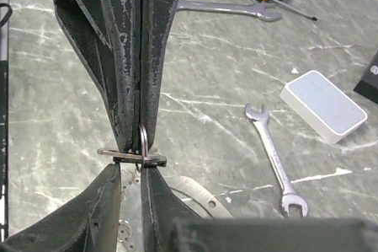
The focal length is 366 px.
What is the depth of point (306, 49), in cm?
60.5
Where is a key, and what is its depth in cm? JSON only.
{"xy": [131, 153], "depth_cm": 14.1}
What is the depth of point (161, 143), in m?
0.477
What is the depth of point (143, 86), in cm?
13.3
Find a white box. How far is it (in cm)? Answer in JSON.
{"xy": [324, 105], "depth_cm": 51.0}
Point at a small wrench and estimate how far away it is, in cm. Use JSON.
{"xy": [274, 158], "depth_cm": 47.4}
